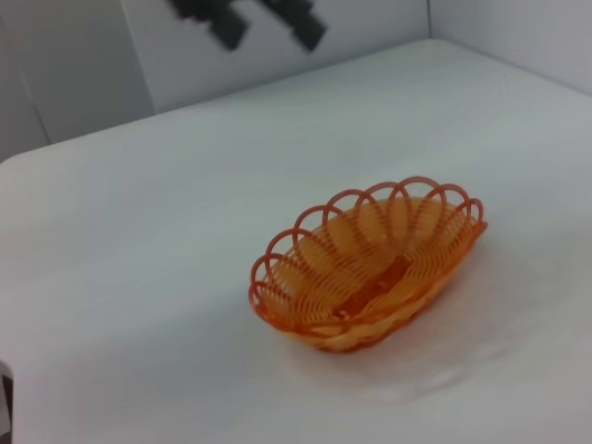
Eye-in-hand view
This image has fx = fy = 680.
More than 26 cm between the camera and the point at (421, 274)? yes
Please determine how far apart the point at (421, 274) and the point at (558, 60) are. 38.2 cm
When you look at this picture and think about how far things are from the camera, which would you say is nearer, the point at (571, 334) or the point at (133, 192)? the point at (571, 334)
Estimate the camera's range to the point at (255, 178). 65.8 cm
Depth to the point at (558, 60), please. 70.9 cm
